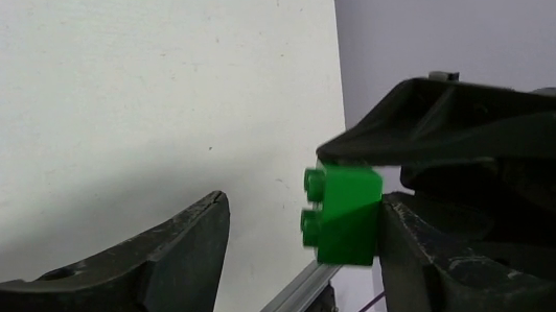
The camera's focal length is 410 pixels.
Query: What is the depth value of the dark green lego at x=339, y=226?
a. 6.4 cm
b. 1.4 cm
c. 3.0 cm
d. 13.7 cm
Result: d
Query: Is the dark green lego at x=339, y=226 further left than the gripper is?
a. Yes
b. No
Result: b
